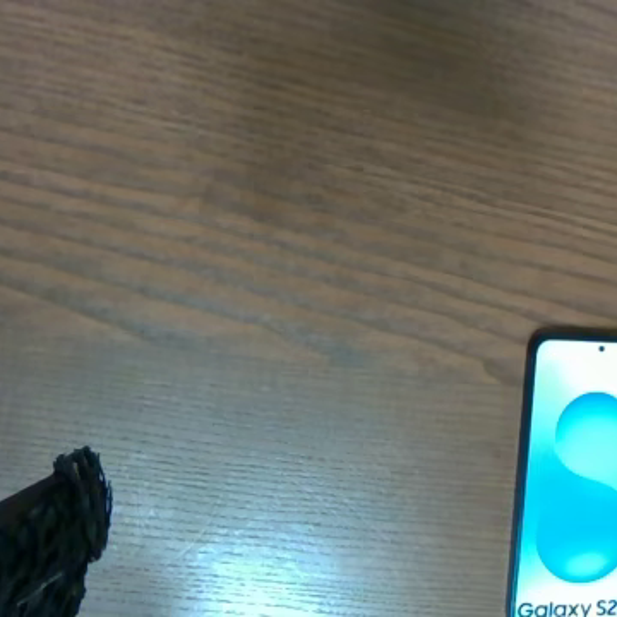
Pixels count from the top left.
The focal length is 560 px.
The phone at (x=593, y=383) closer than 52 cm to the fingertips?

Yes

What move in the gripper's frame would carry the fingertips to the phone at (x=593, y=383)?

Right by 11.8 cm, down by 8.9 cm, forward by 17.2 cm

